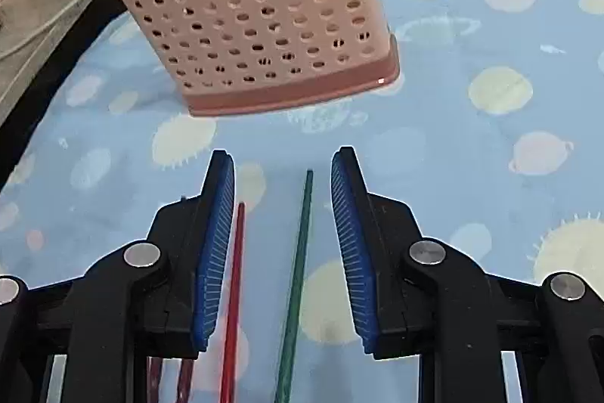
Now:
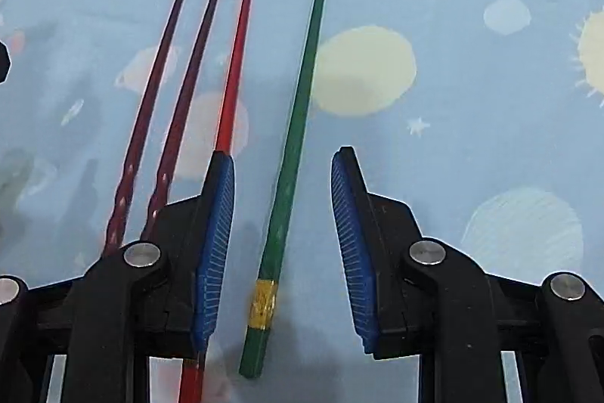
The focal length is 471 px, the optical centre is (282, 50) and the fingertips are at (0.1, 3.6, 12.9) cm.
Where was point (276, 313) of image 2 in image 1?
out of view
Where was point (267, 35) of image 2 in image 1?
[259, 264]
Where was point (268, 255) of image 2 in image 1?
out of view
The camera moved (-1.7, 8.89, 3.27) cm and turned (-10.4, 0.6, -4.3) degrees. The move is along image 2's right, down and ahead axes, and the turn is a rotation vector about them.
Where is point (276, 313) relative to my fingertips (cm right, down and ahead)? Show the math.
Match in image 1: out of view, so can't triangulate
Depth by eye ≈ 15.8 cm
Right of the camera ≈ -0.2 cm
Down from the camera ≈ 9.9 cm
From the fingertips = (right, down, depth) − fingertips = (-0.2, 9.9, 15.8) − (0.1, 3.6, 12.9) = (-0.3, 6.3, 2.9) cm
If I closed now, would that point be between the fingertips? no
